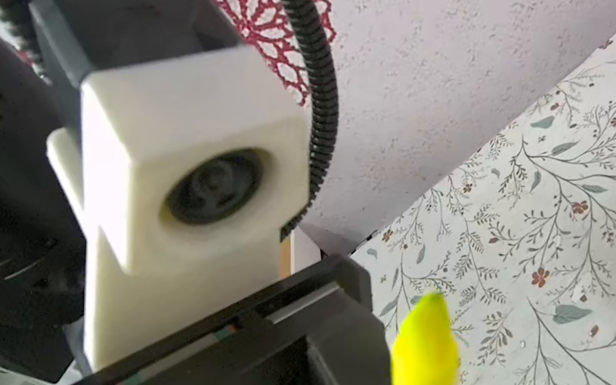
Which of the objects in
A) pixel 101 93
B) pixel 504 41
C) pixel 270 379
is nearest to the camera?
pixel 101 93

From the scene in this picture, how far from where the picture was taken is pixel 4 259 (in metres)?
0.16

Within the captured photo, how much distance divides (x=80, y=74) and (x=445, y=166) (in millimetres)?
665

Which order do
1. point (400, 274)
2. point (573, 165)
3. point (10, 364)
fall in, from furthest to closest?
point (400, 274) > point (573, 165) > point (10, 364)

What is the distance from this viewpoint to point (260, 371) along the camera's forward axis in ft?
0.42

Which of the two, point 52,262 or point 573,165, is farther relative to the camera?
point 573,165

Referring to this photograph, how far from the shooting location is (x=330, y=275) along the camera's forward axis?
6.30 inches

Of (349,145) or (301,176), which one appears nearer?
(301,176)

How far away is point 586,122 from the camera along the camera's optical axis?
0.50m

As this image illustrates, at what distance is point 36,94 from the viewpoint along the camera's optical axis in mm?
161

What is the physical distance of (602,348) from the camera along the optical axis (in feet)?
1.11

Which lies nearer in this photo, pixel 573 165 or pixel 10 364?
pixel 10 364

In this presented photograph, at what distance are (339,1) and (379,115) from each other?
145 mm

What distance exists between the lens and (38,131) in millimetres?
159

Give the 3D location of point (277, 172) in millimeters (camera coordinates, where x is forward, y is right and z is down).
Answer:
(102, -5, -4)

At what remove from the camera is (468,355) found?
1.418ft

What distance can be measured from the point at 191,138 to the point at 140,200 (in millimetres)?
14

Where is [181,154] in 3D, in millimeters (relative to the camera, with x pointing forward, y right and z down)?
(93, -20, -6)

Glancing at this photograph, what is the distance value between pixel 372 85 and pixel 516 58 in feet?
0.66

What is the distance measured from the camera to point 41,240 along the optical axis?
165 millimetres

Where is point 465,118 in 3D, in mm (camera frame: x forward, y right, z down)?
(685, 225, -98)

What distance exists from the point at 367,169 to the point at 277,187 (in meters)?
0.63

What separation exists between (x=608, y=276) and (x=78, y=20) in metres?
0.40
